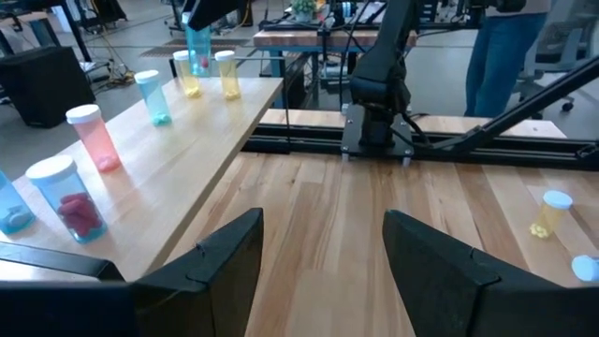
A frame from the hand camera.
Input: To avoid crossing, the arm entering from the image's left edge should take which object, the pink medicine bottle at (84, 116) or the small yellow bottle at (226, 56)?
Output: the pink medicine bottle
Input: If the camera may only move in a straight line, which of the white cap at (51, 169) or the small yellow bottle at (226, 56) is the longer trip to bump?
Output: the small yellow bottle
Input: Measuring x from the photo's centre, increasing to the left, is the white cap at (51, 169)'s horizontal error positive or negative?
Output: positive
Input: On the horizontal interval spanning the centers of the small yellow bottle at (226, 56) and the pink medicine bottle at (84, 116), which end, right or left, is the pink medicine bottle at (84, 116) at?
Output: left
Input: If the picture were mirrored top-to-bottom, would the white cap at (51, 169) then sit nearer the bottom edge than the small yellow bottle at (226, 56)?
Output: no
